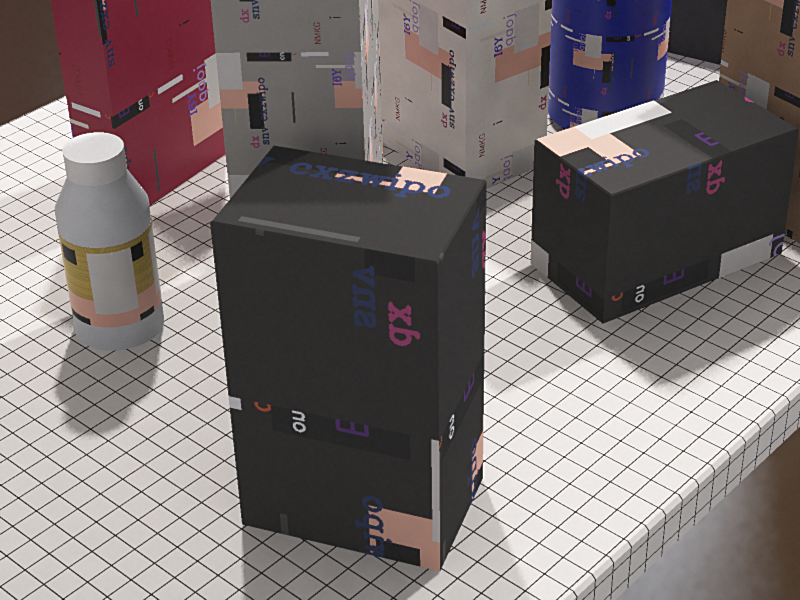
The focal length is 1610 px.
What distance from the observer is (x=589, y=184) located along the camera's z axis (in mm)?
814

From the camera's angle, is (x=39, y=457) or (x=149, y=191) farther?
(x=149, y=191)

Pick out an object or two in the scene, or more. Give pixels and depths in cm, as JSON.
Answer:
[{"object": "bottle", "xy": [107, 246], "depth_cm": 80.0}]

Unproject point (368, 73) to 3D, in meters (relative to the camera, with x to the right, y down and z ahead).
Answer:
(-0.014, -0.103, 0.732)

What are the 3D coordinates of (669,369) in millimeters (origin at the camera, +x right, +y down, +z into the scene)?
(136, 35, 814)

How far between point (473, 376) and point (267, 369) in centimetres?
9.1

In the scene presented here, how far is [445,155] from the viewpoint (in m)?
0.952

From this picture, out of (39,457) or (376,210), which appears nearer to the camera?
(376,210)

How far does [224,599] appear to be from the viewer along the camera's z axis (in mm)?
691

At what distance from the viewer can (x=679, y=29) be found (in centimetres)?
108.5

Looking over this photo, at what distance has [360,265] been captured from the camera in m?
0.620

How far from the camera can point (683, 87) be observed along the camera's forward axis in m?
1.057

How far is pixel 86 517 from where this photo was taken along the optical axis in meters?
0.734

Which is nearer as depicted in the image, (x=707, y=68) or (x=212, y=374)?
(x=212, y=374)

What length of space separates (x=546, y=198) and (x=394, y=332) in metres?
0.245

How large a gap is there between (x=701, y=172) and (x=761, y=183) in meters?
0.048

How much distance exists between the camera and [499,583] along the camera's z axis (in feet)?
2.281

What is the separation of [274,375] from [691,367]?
248mm
